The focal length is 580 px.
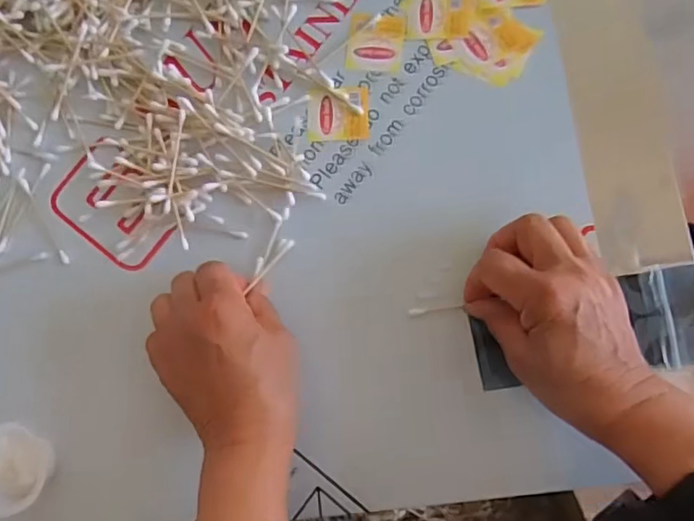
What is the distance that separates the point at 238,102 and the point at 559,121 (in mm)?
224

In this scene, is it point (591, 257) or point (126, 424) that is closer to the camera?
point (591, 257)

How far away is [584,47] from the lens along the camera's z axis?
398 mm

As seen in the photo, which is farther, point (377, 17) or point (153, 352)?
point (377, 17)

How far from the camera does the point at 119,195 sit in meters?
0.417

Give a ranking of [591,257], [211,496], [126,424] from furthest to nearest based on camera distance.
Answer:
[126,424], [591,257], [211,496]

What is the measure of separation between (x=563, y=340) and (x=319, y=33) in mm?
275

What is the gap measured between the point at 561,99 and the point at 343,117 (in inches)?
5.88

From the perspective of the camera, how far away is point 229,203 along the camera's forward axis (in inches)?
15.87

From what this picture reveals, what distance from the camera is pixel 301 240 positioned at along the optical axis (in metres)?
0.394

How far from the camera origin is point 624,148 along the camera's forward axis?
0.394m

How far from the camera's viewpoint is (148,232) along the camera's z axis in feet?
1.329

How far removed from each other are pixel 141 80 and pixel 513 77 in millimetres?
263

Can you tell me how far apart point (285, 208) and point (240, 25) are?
0.143 meters

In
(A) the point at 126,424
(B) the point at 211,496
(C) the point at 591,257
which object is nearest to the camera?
(B) the point at 211,496

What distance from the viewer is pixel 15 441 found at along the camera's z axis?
36.6cm

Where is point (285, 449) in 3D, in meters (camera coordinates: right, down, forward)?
(-0.034, 0.103, 0.315)

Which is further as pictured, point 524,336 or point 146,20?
point 146,20

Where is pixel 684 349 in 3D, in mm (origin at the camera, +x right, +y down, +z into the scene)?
(207, 55, 358)

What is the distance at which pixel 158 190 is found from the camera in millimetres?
391

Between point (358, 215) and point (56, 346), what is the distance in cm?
23.2

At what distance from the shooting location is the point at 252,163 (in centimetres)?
39.5

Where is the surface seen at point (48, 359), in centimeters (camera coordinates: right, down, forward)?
(-21.0, 7.0, 40.5)
